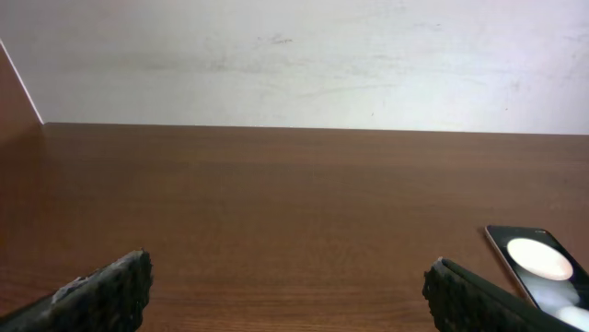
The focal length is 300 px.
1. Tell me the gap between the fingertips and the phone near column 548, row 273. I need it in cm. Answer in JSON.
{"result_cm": 33.2}
